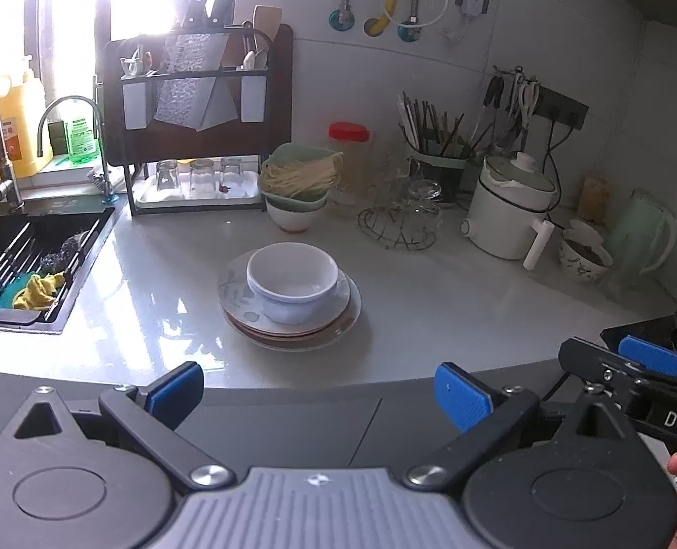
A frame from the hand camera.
1. Which sits further from the lens, the white cooker at (513,207) or the white bowl at (292,280)? Answer in a sentence.
I think the white cooker.
2. distance from the white cooker at (513,207) to the patterned bowl at (585,256)? [mm] Tell me briefly.
Looks like 272 mm.
3. What distance separates the dish rack at (200,133) from the camera? [mm] Answer in a sentence.
I'd estimate 657 mm.
